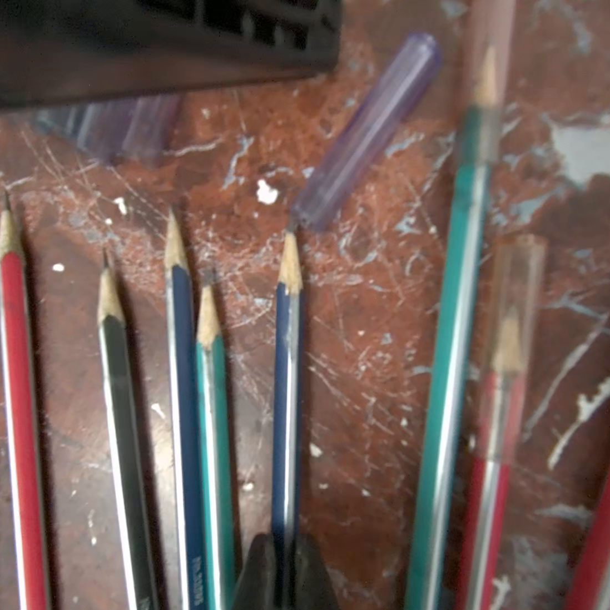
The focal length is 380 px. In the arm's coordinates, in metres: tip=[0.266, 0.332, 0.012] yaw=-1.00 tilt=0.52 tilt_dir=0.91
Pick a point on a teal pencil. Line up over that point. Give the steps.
Teal pencil: pixel (221, 578)
Where the gripper would land: (287, 542)
Gap right in the picture: about -0.016 m
Gap up in the picture: about -0.008 m
Picture right, in the arm's axes = (cos(yaw), sin(yaw)) = (cos(-1.00), sin(-1.00)) = (0.540, -0.841)
Picture up, in the arm's axes = (-sin(yaw), cos(yaw)) = (0.841, 0.540)
Move = gap right * picture right + gap up * picture up = -0.016 * (0.540, -0.841) + (-0.008) * (0.841, 0.540) = (-0.015, 0.009) m
Goal = tip + move = (0.266, 0.332) + (-0.015, 0.009) = (0.251, 0.341) m
Length of the move = sqrt((-0.015)^2 + 0.009^2) = 0.017 m
Lined up before moving (within 0.02 m)? 0.017 < 0.02, so yes
